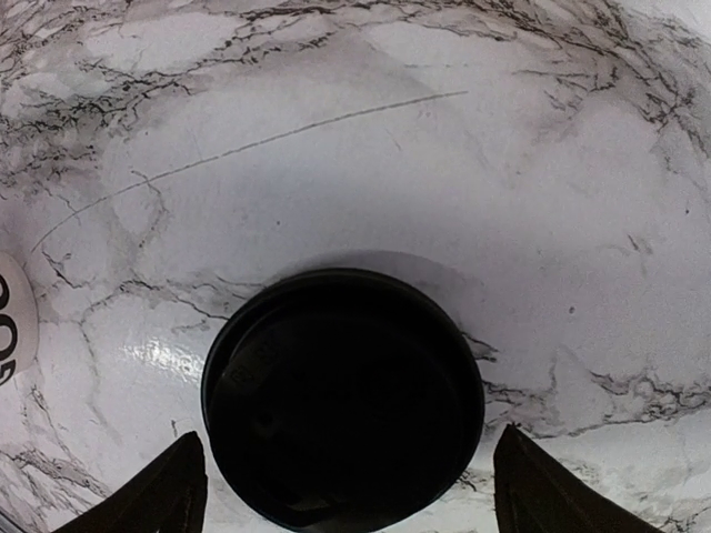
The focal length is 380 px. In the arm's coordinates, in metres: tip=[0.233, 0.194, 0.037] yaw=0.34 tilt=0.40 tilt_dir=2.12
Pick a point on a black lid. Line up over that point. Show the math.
Black lid: at (344, 394)
Going straight down, the gripper lands at: (351, 450)
Gap right in the picture ≈ -0.002 m
Gap up in the picture ≈ 0.016 m
Picture right, in the arm's axes = (cos(yaw), sin(yaw)) = (cos(0.34), sin(0.34)) = (0.943, 0.333)
Picture up, in the arm's axes = (-sin(yaw), cos(yaw)) = (-0.333, 0.943)
Move = gap right × picture right + gap up × picture up = -0.002 × (0.943, 0.333) + 0.016 × (-0.333, 0.943) = (-0.007, 0.014) m
Goal = tip + move = (0.233, 0.194) + (-0.007, 0.014) = (0.226, 0.208) m
Distance to move = √((-0.007)² + 0.014²) = 0.016 m
Lined up already (within 0.02 m)? 0.016 < 0.02, so yes
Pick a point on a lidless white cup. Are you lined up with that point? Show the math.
Lidless white cup: at (18, 310)
Going straight down, the gripper lands at: (351, 450)
Gap right in the picture ≈ -0.142 m
Gap up in the picture ≈ 0.031 m
Picture right, in the arm's axes = (cos(yaw), sin(yaw)) = (cos(0.34), sin(0.34)) = (0.943, 0.333)
Picture up, in the arm's axes = (-sin(yaw), cos(yaw)) = (-0.333, 0.943)
Move = gap right × picture right + gap up × picture up = -0.142 × (0.943, 0.333) + 0.031 × (-0.333, 0.943) = (-0.144, -0.018) m
Goal = tip + move = (0.233, 0.194) + (-0.144, -0.018) = (0.089, 0.176) m
Distance to move = √((-0.144)² + (-0.018)²) = 0.145 m
Lined up (within 0.02 m)? 0.145 ≥ 0.02, so no
